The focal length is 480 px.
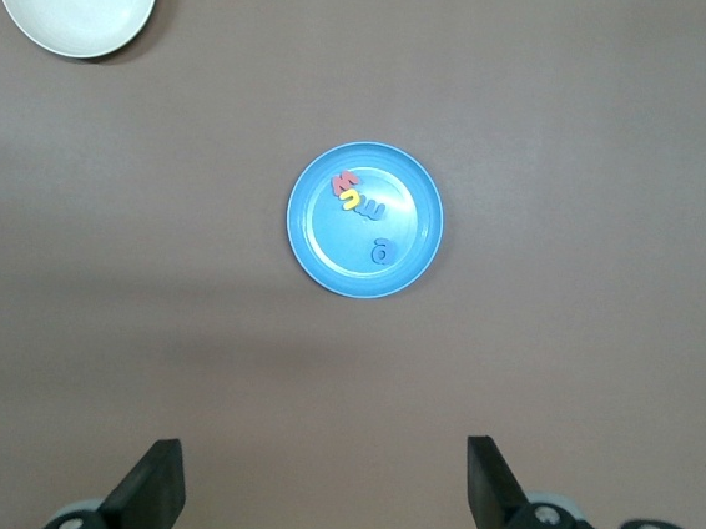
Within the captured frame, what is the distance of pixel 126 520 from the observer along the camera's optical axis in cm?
11.4

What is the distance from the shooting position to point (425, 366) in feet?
2.14

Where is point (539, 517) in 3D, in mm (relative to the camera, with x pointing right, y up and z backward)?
(40, -55, -103)

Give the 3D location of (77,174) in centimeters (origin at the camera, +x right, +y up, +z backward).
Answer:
(-36.5, 12.0, -64.1)

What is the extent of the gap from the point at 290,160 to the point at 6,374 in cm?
49.6

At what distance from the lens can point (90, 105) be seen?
63.3cm

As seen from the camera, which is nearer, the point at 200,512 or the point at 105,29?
the point at 105,29

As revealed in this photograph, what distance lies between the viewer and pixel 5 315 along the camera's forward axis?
26.08 inches

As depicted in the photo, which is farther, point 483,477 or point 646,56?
point 646,56

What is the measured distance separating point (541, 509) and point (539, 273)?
0.57 metres

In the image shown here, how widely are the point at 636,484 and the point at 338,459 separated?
416 mm

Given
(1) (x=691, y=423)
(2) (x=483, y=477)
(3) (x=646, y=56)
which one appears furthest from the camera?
(1) (x=691, y=423)

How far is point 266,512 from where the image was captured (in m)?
0.68

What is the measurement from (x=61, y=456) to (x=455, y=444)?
1.824 feet

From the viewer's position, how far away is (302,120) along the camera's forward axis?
0.63m

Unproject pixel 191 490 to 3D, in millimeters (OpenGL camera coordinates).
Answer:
(-228, -320, -678)

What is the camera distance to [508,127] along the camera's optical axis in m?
0.62

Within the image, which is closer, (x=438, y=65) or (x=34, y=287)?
(x=438, y=65)

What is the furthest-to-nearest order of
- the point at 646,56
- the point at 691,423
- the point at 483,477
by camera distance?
the point at 691,423 → the point at 646,56 → the point at 483,477

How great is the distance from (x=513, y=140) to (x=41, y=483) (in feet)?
2.65

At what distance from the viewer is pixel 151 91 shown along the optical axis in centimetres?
62.9

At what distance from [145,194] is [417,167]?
0.36 metres

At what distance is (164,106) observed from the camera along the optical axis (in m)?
0.63
